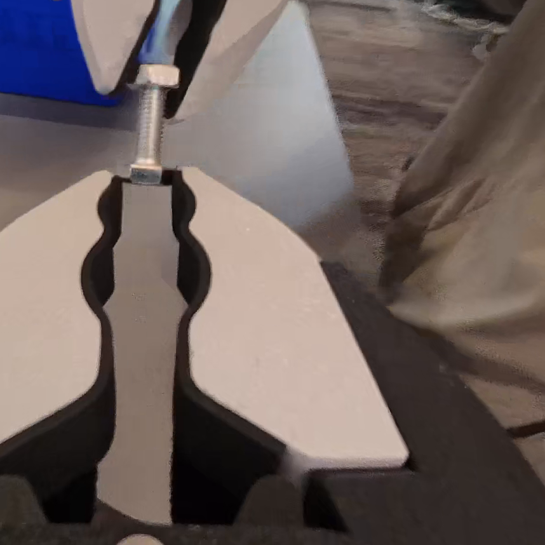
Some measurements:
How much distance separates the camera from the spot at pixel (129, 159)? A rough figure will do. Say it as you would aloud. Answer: thirty-six centimetres
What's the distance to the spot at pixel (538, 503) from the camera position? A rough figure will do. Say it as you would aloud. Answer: seven centimetres
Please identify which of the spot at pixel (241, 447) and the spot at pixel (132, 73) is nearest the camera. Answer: the spot at pixel (241, 447)
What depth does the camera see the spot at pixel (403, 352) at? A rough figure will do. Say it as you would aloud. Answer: nine centimetres
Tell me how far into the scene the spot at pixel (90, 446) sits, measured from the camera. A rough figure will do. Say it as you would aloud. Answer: seven centimetres
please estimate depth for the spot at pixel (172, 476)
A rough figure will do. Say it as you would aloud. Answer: twenty-three centimetres
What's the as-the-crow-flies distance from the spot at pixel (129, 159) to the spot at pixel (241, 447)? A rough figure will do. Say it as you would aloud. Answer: thirty-two centimetres
